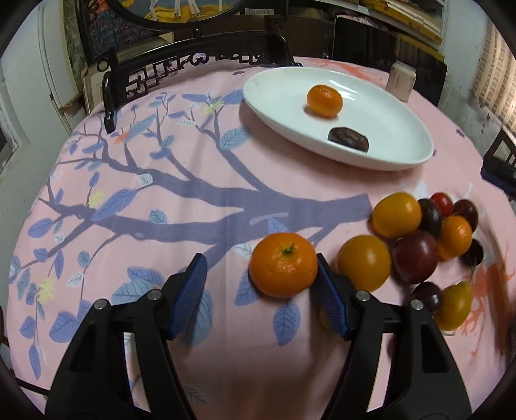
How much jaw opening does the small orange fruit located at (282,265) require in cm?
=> 3.7
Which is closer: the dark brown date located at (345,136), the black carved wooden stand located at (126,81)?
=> dark brown date
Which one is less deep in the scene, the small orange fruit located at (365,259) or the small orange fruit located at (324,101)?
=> small orange fruit located at (365,259)
